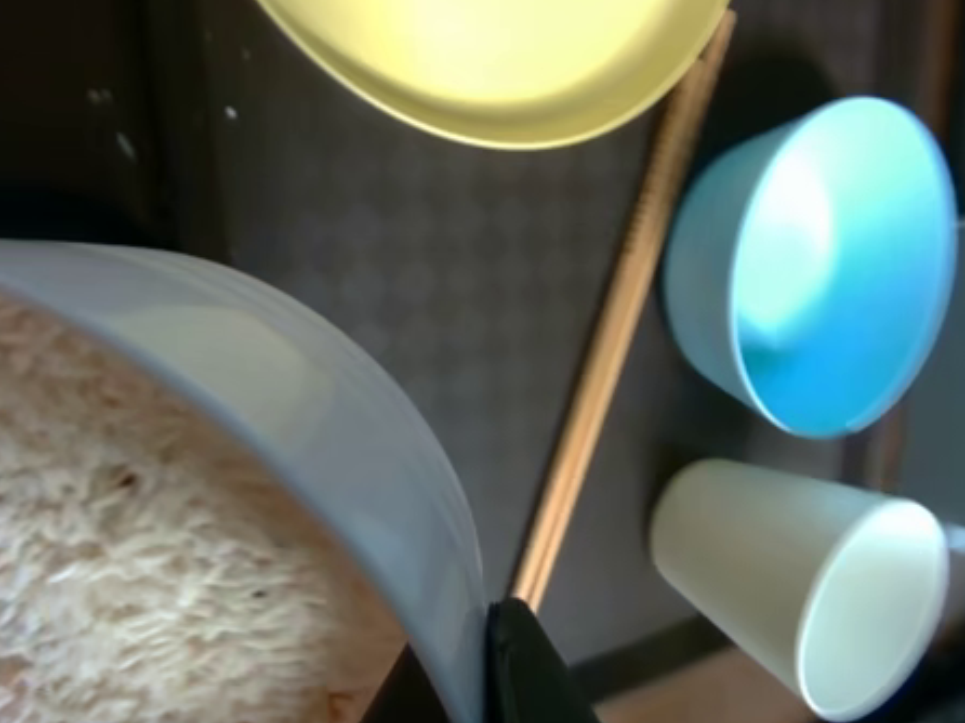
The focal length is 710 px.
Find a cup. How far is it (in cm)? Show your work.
Location: (803, 557)
Opposite edges: (734, 642), (865, 492)
Apparent size = sqrt((865 - 734)**2 + (642 - 492)**2) = 199 px
Physical size ~ 6.8 cm
Depth = focal length * physical size / apparent size = 710 * 6.8 / 199 = 24.3 cm
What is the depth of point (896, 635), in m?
0.254
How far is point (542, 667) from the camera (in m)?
0.071
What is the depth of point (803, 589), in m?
0.217
